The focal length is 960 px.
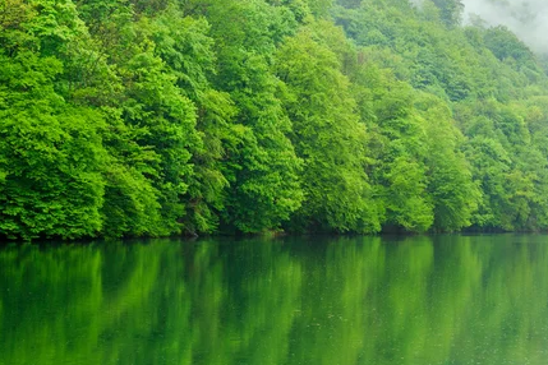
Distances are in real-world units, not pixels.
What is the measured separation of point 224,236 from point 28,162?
77.4ft

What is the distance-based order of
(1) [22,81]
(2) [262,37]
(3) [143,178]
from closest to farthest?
(1) [22,81] < (3) [143,178] < (2) [262,37]

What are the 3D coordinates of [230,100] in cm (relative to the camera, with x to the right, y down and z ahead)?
(-291, -551, 6391)

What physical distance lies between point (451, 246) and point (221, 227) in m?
17.0

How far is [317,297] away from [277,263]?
12.5 meters

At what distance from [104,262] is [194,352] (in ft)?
62.1

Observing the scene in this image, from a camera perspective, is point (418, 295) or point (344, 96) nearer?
point (418, 295)

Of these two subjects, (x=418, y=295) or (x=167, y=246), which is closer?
(x=418, y=295)

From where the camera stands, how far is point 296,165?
6724 cm

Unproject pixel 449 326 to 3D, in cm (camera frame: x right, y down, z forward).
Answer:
(470, 385, 2572)

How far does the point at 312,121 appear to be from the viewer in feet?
237

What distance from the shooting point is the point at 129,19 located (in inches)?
2308

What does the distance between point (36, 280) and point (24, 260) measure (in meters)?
6.48

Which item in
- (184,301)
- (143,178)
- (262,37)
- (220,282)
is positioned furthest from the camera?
(262,37)

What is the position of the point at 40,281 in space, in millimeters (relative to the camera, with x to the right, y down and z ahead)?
(-7077, 2996, 29028)

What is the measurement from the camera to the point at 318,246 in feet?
195

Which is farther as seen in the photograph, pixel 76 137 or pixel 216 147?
pixel 216 147

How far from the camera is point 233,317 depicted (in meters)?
24.4

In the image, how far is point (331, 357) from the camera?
774 inches

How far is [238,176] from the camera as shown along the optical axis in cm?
6513

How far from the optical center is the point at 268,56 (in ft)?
232

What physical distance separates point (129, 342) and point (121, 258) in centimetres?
2046

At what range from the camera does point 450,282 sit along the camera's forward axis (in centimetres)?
3860
